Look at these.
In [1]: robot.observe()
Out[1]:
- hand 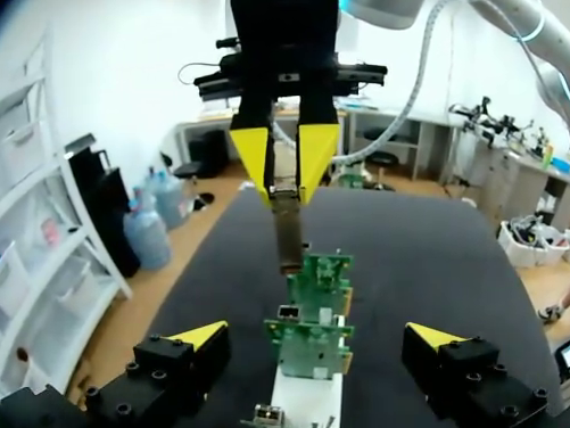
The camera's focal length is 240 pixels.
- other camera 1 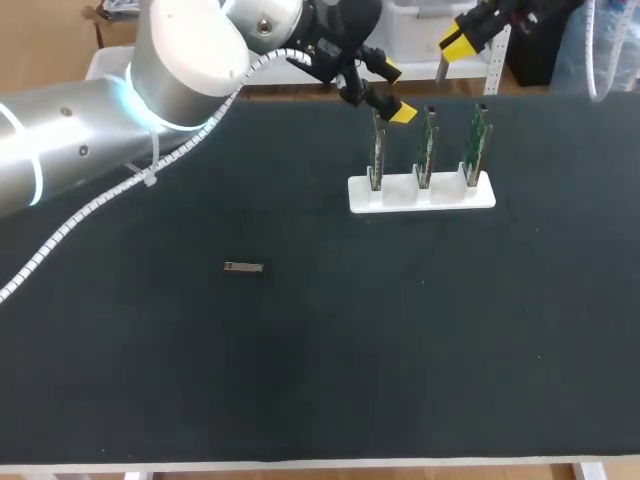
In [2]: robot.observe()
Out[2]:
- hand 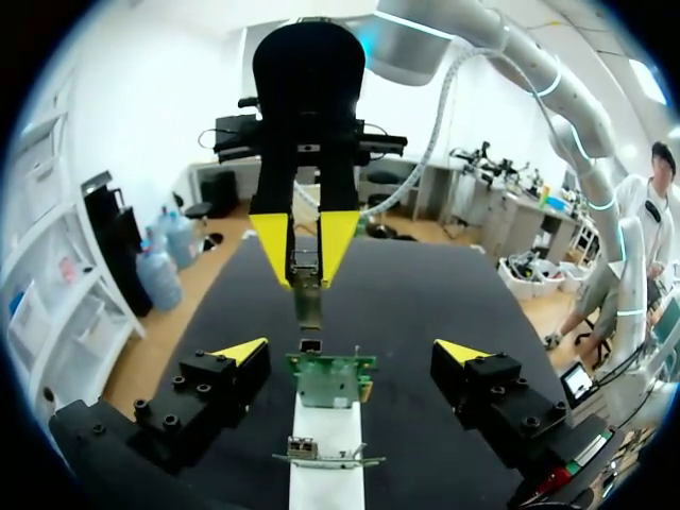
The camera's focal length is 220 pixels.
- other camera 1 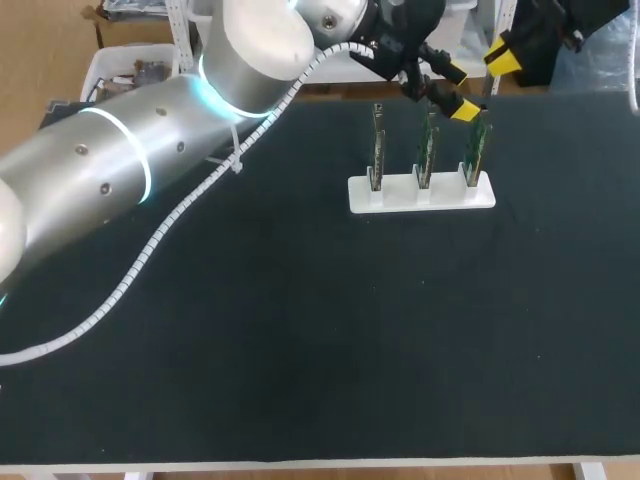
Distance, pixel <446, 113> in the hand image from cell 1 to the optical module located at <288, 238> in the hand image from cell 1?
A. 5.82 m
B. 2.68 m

B

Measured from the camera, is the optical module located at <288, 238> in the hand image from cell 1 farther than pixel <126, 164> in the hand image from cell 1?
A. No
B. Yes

A

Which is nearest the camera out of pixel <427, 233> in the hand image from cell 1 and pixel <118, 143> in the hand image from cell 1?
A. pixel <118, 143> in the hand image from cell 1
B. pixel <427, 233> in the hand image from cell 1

B

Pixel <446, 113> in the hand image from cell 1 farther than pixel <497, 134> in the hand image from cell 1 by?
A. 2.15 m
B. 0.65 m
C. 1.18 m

B

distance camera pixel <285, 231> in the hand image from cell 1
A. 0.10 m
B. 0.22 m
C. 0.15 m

C

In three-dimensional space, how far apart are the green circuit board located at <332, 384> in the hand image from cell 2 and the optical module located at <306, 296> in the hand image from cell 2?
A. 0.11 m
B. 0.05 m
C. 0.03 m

A

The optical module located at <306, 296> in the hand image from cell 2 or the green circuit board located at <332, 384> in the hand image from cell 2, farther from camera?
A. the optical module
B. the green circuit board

B

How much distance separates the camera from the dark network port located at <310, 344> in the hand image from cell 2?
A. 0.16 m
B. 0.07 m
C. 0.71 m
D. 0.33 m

A

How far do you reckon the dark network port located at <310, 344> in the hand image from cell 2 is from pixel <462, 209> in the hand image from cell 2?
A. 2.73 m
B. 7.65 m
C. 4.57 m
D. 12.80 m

A

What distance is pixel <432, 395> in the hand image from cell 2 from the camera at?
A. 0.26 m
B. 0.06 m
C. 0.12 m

A

